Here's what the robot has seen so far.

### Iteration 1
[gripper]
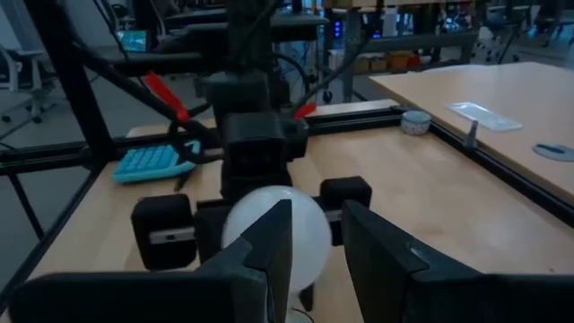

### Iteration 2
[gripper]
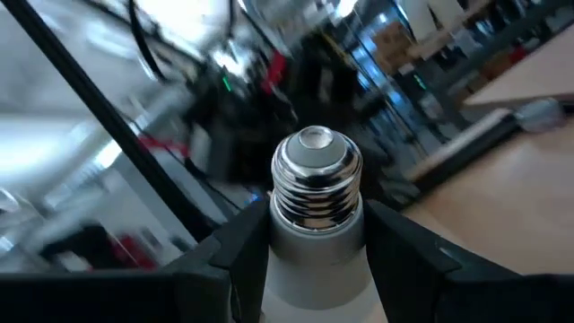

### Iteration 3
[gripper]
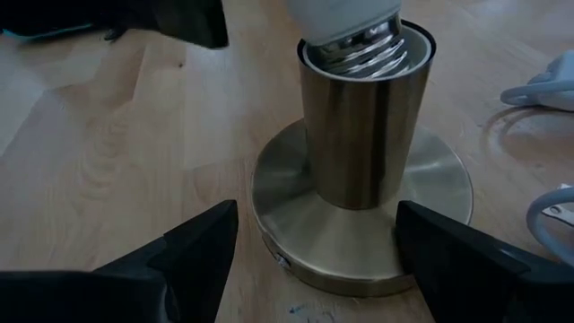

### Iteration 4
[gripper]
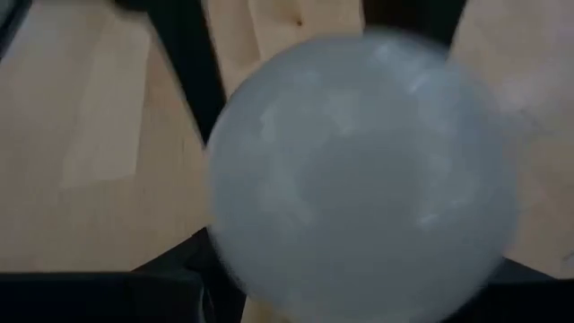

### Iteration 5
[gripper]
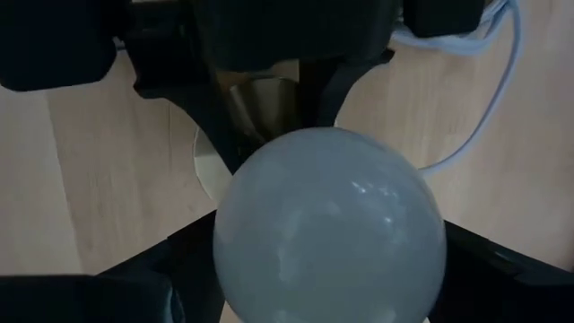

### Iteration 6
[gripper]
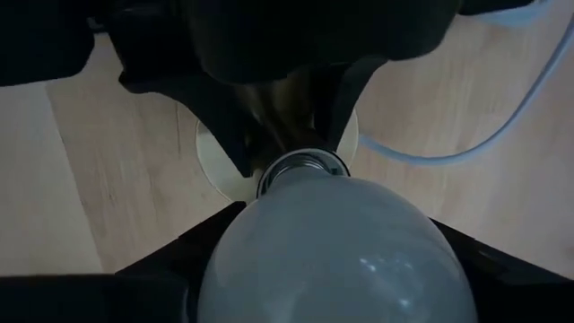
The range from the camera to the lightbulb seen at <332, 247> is 5.8 centimetres.
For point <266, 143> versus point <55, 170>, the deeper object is point <55, 170>.
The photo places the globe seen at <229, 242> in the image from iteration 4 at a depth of 6.9 centimetres.
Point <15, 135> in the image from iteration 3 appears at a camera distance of 21.7 centimetres.
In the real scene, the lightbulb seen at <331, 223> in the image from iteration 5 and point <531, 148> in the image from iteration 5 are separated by 28.6 centimetres, point to point.
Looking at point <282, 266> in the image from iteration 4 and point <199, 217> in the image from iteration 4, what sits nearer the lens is point <282, 266> in the image from iteration 4.
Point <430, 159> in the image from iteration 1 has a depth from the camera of 58.2 centimetres.
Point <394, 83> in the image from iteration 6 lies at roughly 19.0 centimetres from the camera.
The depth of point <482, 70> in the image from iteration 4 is 21.0 centimetres.
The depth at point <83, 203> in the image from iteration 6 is 18.6 centimetres.
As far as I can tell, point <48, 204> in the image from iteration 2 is 366.2 centimetres from the camera.
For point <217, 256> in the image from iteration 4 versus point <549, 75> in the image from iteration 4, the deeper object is point <549, 75> in the image from iteration 4.
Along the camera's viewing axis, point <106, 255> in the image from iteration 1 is 38.9 centimetres out.
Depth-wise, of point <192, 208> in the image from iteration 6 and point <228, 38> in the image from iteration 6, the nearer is point <228, 38> in the image from iteration 6.
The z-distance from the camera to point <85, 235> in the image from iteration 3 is 15.0 centimetres.
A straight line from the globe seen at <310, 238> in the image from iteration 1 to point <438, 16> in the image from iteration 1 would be 333.5 centimetres long.
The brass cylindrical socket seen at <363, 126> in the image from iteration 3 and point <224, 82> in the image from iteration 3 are 16.7 centimetres apart.
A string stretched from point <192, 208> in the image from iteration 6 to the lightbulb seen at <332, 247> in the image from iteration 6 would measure 16.1 centimetres.
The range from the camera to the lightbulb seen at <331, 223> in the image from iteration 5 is 6.5 centimetres.
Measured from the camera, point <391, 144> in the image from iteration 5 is 22.6 centimetres away.
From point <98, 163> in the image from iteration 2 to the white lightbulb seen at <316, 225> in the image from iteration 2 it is 436.3 centimetres.
